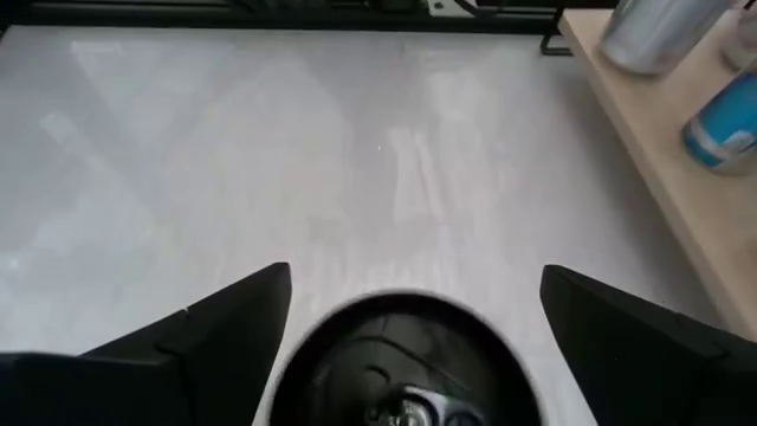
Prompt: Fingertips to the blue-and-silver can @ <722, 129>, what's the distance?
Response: 0.265 metres, roughly.

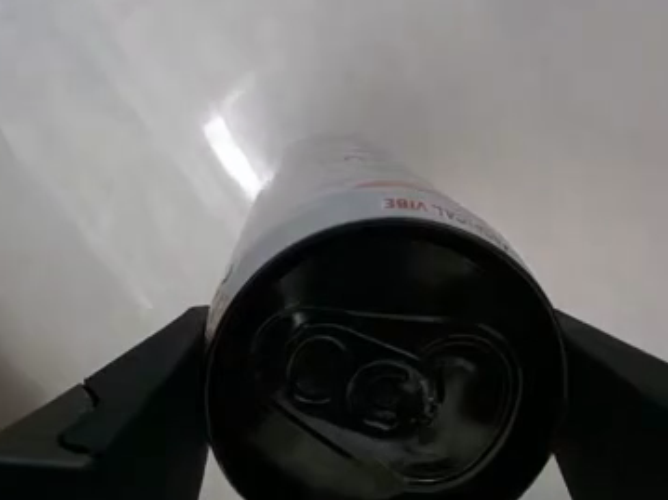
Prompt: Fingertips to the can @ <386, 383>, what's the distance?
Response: 0.026 metres, roughly.

